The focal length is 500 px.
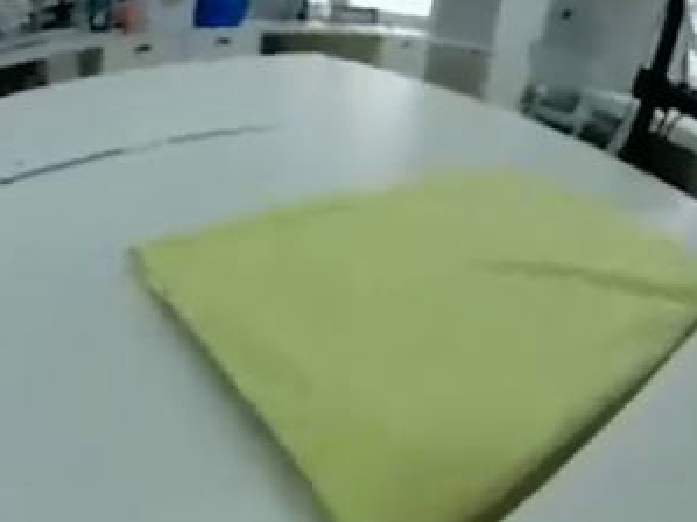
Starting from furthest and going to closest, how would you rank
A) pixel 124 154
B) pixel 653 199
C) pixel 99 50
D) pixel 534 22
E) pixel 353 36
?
pixel 534 22
pixel 353 36
pixel 99 50
pixel 653 199
pixel 124 154

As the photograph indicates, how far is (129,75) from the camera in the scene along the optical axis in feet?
2.70

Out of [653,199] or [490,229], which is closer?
[490,229]

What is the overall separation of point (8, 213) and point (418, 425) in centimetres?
32.9

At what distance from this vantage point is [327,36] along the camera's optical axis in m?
3.15

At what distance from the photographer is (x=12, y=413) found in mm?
154

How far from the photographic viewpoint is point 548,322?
23.5 cm

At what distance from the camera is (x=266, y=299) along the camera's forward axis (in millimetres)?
225

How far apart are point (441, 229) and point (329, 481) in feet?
0.66

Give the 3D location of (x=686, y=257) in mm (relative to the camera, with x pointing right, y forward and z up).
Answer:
(281, 346, 16)

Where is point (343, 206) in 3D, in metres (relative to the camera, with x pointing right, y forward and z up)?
(-0.003, 0.327, 0.036)

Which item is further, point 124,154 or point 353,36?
point 353,36

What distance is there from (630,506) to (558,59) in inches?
195.14

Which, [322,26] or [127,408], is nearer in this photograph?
[127,408]

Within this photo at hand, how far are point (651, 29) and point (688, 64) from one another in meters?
4.22

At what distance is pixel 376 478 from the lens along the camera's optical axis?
14.4 centimetres

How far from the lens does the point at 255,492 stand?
0.461 feet

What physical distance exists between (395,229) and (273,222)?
0.07 meters

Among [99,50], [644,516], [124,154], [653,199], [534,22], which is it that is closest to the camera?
[644,516]

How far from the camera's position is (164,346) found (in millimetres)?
196

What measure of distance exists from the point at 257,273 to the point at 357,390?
91 millimetres

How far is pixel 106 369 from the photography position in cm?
18.1

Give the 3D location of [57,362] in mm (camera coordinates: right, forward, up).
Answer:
(-124, 181, -37)
